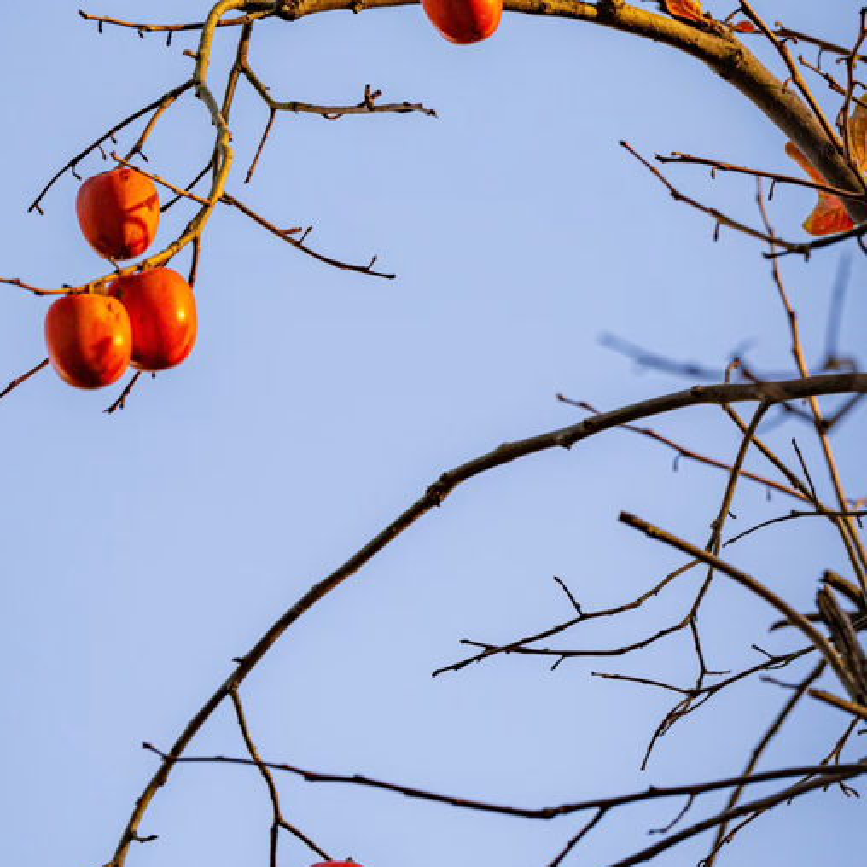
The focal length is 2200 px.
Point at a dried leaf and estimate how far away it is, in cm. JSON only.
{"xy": [826, 200], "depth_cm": 156.5}
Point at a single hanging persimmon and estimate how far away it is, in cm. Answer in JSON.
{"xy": [157, 316], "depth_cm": 141.0}
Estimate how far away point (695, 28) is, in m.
1.58
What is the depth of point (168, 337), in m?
1.42
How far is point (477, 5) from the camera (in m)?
1.57
